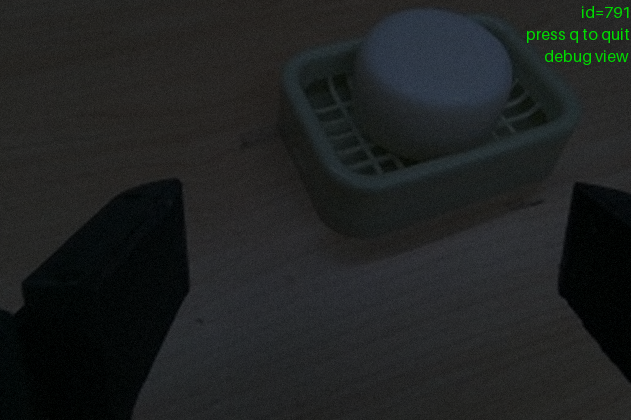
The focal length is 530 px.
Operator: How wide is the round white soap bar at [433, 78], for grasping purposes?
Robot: around 6.4 cm
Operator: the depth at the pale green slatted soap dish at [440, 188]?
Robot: around 21.4 cm
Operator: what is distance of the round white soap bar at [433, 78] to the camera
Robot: around 20.7 cm
